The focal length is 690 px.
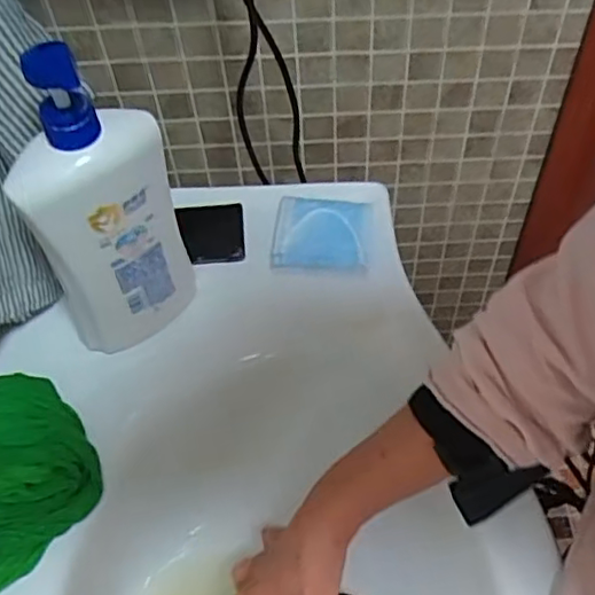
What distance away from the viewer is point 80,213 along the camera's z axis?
0.494 m

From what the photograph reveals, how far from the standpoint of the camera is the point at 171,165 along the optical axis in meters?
0.897

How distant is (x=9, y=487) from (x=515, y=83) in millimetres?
681

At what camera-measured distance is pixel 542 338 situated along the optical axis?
1.327 feet

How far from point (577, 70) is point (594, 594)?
58.7cm

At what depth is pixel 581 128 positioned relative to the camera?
874mm

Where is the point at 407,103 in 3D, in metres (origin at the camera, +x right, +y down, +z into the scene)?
(0.134, -0.233, 0.825)

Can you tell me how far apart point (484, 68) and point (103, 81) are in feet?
1.432

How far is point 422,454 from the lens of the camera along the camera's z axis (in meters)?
0.446

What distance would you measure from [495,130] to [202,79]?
14.51 inches

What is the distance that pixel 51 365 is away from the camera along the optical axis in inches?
25.04

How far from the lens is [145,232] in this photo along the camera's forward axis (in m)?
0.552

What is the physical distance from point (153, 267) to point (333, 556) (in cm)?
27.2

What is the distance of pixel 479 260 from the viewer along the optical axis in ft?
3.572

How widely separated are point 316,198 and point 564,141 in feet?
1.238

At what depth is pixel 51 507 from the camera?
0.526 m

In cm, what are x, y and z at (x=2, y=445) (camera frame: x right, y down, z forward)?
(-21.7, 11.0, 52.7)

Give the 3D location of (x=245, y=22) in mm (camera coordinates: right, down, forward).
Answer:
(-53, -292, 741)
